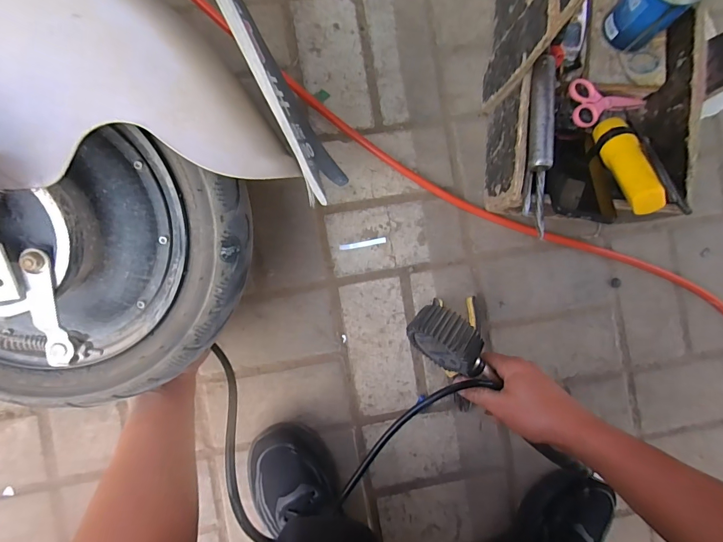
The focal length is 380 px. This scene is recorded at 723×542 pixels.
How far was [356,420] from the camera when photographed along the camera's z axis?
516 millimetres

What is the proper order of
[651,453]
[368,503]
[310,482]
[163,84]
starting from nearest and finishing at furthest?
[163,84]
[651,453]
[310,482]
[368,503]

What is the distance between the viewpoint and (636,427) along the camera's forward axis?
529mm

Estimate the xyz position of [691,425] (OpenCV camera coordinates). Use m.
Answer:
(0.468, 0.219, 0.532)

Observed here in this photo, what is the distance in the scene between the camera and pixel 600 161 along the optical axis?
1.517ft

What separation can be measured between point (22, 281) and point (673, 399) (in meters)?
0.761

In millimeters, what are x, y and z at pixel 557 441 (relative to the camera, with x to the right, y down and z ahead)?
(173, 151, 332)

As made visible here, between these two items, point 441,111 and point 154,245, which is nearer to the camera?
point 154,245

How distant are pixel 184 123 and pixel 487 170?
0.384 metres

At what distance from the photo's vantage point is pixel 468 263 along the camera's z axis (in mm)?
528

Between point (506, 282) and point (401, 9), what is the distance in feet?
1.342

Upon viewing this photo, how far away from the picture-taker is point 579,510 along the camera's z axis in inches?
18.68

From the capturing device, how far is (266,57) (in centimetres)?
39.9

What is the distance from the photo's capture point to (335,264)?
514 millimetres

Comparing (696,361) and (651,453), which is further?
(696,361)

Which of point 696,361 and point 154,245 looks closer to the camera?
point 154,245

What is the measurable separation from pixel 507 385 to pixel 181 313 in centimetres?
32.4

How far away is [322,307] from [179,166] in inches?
10.07

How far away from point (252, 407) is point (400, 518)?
25.6 centimetres

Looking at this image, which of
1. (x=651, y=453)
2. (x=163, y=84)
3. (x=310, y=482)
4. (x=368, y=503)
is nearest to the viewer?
(x=163, y=84)

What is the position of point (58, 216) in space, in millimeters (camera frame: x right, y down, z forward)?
(-228, -41, 283)

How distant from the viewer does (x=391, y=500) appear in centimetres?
51.9

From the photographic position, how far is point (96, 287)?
0.339 metres
